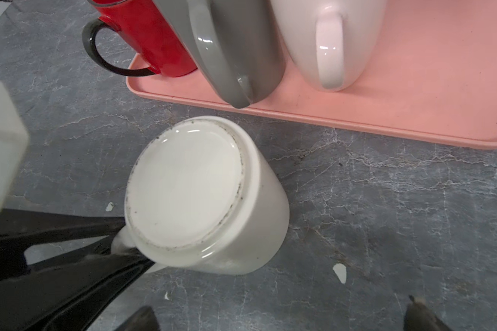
Query: Does moving the pink handle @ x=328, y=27 a short way to the left in the image take it farther from the white mug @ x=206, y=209? Answer in JSON.
Result: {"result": "no"}
Query: Turning the camera which way, left or right, would succeed in moving the pink handle toward the centre of the frame? Answer in JSON.
Result: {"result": "right"}
Query: If the left and right halves of the photo were swapped, would the part of the pink tray @ x=450, y=84 end up in the right half? Answer in JSON.
Result: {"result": "no"}
